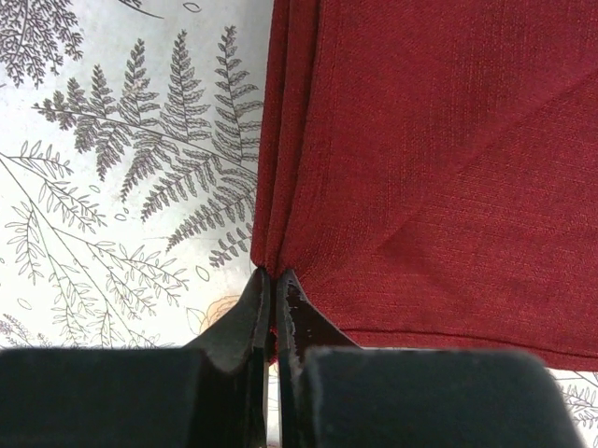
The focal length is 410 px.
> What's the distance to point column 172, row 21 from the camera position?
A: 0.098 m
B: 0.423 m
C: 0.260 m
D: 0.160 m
D
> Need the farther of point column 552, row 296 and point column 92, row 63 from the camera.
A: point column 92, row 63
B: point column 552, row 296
B
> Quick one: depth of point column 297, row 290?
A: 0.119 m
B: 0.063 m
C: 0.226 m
A
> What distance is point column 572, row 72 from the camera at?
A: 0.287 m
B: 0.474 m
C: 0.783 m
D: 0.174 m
D
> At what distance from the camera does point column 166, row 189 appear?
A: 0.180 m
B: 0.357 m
A
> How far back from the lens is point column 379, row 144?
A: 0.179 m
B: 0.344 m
A
